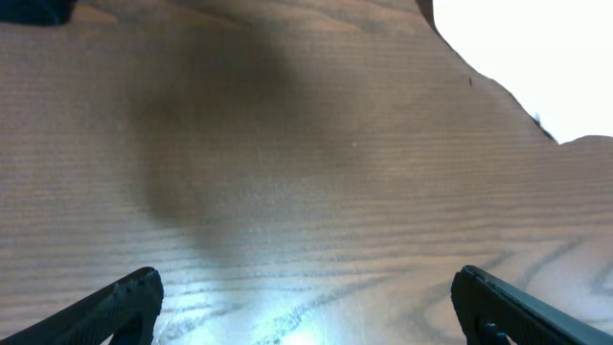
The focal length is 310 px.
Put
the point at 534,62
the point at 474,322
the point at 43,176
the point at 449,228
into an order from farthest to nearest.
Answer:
1. the point at 534,62
2. the point at 449,228
3. the point at 43,176
4. the point at 474,322

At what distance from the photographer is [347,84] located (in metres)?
0.224

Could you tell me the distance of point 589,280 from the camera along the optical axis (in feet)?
0.924

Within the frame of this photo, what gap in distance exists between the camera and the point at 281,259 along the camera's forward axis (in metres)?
0.209

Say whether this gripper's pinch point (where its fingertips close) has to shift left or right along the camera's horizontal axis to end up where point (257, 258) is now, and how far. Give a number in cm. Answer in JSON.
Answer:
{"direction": "left", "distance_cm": 3.3}

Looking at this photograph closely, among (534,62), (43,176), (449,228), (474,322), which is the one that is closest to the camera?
(474,322)

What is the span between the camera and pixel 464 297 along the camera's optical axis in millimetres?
89

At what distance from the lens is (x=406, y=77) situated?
23.7 centimetres

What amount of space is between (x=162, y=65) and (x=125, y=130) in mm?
46

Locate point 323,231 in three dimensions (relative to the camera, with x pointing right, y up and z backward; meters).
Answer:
(0.010, -0.040, -0.217)

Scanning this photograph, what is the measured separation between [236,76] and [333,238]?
128mm

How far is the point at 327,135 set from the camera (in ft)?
0.720

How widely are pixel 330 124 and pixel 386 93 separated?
0.051 m

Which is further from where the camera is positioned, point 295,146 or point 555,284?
point 555,284

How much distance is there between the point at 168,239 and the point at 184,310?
0.151 feet

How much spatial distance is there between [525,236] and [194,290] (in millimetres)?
267

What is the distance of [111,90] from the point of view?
18.5 centimetres

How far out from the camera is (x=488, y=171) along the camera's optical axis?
0.838 ft

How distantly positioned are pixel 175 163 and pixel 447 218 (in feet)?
0.666

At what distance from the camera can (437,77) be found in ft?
0.803

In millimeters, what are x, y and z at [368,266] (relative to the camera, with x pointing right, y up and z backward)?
(43, -68, -225)

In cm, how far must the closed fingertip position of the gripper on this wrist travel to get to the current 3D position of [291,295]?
12.5

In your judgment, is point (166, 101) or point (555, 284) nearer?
point (166, 101)

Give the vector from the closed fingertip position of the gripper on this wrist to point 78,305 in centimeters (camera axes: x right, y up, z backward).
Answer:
(-4.9, 0.5, 2.9)

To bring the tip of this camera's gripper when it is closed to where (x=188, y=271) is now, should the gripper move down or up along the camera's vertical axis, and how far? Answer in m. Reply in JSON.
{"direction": "down", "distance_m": 0.028}

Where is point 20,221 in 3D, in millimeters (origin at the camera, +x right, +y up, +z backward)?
(-160, -27, -171)

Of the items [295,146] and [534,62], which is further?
[534,62]
